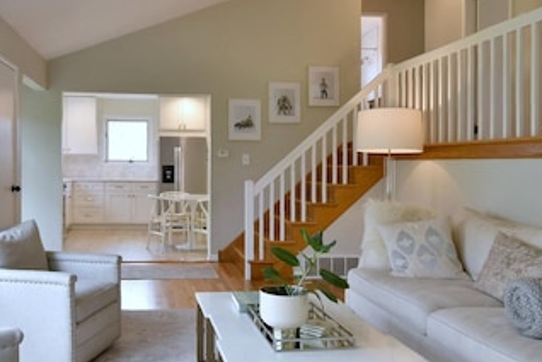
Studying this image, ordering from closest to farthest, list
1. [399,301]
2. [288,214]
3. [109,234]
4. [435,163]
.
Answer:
[399,301], [435,163], [288,214], [109,234]

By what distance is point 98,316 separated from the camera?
112 inches

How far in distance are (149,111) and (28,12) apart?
452 centimetres

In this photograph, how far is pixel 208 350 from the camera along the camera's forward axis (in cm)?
268

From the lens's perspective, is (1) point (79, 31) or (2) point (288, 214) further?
(2) point (288, 214)

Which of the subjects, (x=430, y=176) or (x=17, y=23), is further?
(x=430, y=176)

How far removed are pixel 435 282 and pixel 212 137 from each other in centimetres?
336

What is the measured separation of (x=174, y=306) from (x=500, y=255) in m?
2.35

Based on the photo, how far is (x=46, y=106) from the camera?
557 centimetres

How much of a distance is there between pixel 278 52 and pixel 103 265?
3.76 metres

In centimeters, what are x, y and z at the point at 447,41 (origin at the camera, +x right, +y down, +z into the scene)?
(191, -155, 582)

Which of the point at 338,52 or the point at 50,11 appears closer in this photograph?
the point at 50,11

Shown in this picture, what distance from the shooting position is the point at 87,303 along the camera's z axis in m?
2.75

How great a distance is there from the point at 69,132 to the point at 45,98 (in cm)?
252

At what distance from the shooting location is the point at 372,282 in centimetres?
338

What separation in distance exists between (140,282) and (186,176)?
3238 millimetres

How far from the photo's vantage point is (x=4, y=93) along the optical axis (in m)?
3.99

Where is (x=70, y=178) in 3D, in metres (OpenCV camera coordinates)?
(-3.38, -0.04, 8.05)

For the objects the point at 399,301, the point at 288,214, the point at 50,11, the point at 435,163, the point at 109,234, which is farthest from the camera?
the point at 109,234

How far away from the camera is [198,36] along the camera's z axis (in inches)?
229

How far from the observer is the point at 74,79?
5.56 meters

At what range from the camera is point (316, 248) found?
83.7 inches

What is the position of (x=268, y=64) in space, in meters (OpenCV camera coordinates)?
(-0.06, -1.42, 6.05)
